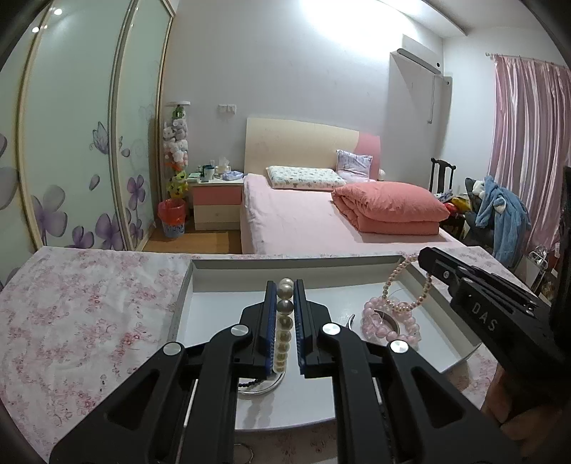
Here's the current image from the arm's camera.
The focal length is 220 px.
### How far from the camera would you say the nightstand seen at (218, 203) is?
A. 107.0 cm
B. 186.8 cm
B

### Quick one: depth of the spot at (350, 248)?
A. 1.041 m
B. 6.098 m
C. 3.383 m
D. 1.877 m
A

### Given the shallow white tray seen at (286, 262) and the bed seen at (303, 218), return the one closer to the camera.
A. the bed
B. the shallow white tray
B

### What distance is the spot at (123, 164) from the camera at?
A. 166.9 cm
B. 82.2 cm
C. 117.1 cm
C

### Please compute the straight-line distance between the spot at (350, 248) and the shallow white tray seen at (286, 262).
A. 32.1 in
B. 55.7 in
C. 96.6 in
A

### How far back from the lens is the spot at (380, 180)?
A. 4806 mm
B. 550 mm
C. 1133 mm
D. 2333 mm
D

